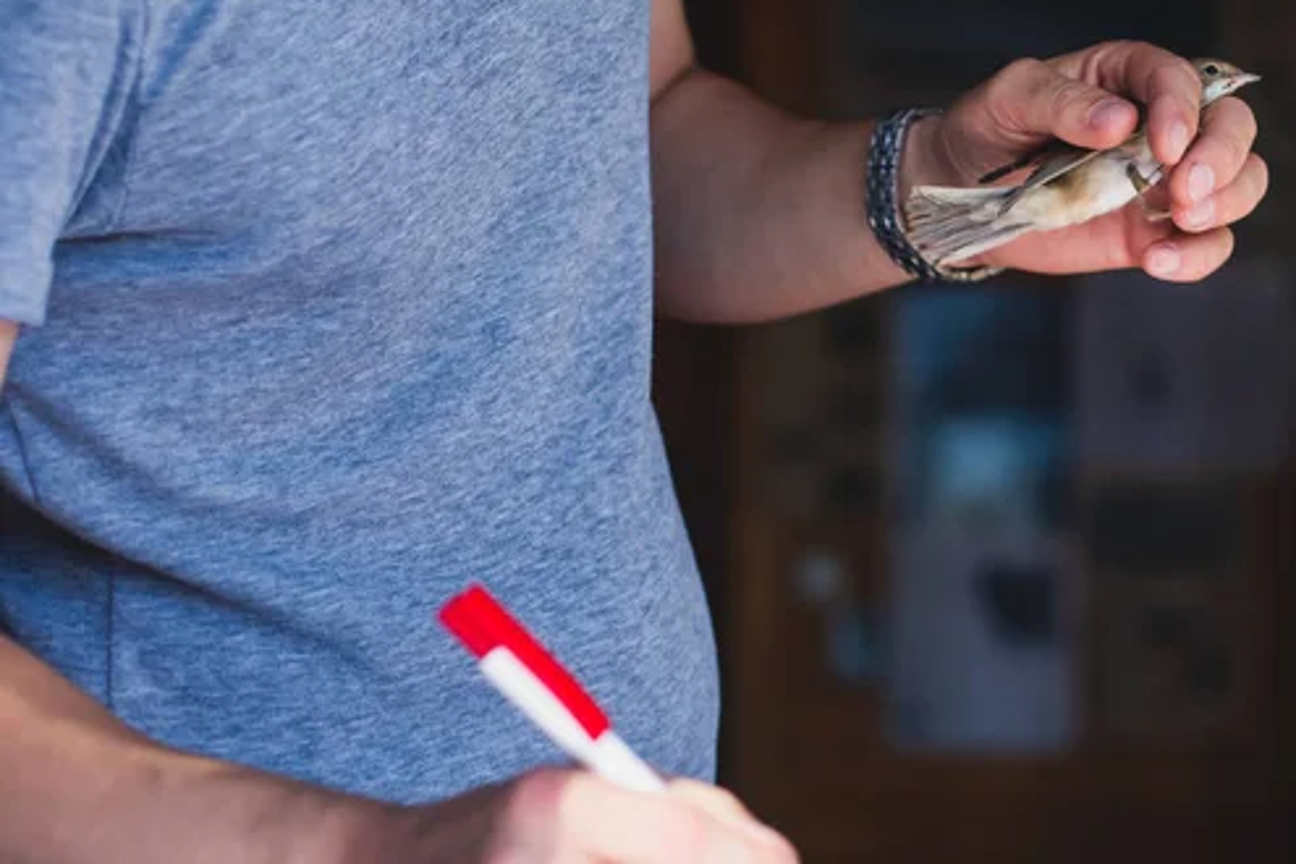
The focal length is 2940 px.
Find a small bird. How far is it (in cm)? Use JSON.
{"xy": [1051, 187], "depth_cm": 105.3}
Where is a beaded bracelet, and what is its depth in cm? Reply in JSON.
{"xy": [891, 200], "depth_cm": 116.3}
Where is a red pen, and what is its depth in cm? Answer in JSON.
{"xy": [543, 689], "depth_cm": 77.8}
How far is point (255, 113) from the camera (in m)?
0.90
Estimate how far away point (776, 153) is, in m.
1.21
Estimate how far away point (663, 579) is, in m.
1.09
